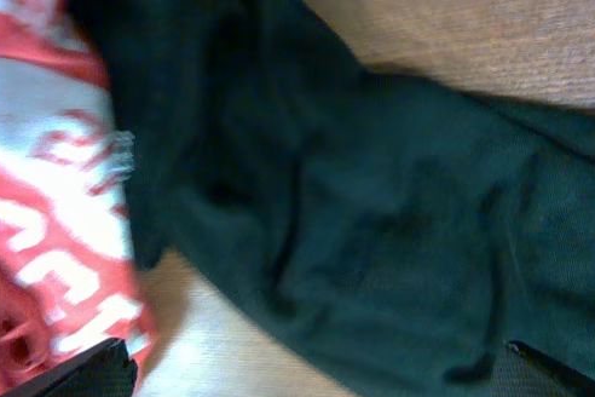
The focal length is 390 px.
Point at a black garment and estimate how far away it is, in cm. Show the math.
Position in the image: (421, 223)
Edges: (333, 377), (431, 83)
Size in the image = √((431 - 333)² + (377 - 83)²) = 310 px
Physical size ≈ 14.8 cm
Distance = focal length × physical size / size in the image = 390 × 14.8 / 310 = 18.6 cm
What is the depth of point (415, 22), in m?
0.165
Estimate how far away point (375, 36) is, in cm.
16.9
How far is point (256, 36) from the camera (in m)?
0.170
